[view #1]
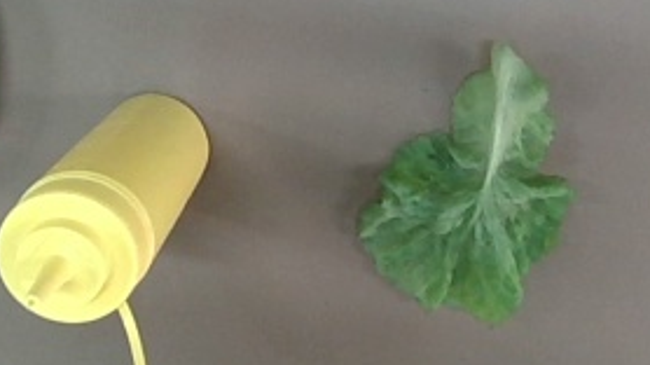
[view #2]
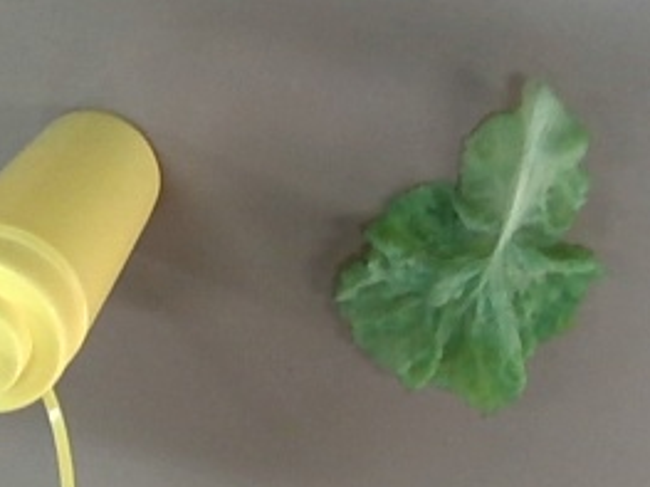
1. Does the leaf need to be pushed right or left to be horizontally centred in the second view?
left
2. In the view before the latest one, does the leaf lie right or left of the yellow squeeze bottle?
right
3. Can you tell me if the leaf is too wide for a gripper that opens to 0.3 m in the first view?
no
